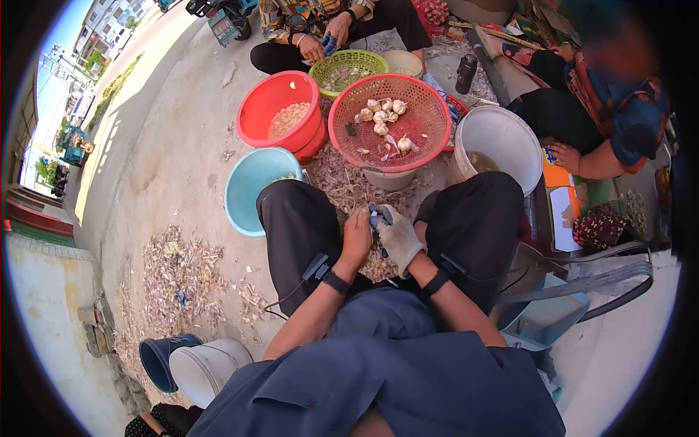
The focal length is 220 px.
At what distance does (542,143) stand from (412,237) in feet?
2.166

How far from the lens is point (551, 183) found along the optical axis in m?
0.515

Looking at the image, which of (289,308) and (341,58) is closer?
(289,308)

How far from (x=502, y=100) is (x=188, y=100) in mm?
2260

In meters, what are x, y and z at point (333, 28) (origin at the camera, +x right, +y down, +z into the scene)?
(-0.042, -0.611, 0.583)

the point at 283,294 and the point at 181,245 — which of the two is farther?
the point at 181,245

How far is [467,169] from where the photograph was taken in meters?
0.549

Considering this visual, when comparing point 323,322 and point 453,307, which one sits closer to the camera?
point 453,307

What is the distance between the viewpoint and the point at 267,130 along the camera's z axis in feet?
3.082

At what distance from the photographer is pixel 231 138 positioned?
114.1 cm

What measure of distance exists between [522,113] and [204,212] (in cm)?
157.3

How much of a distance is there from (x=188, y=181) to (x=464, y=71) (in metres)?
1.689

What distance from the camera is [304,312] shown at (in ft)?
1.241

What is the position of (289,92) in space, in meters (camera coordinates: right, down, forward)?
(-0.252, -0.512, 0.883)

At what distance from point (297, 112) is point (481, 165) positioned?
0.831 meters

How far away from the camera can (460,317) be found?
32.4 centimetres

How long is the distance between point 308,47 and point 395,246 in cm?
78.9

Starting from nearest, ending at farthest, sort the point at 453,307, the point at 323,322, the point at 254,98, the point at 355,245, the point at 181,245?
the point at 453,307, the point at 323,322, the point at 355,245, the point at 254,98, the point at 181,245

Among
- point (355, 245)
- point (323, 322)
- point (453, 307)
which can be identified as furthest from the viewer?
point (355, 245)

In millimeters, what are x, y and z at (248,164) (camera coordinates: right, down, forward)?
(-370, -162, 783)

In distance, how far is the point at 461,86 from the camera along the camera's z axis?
2.912ft

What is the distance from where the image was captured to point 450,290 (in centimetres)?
36.2

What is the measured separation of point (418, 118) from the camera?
690mm
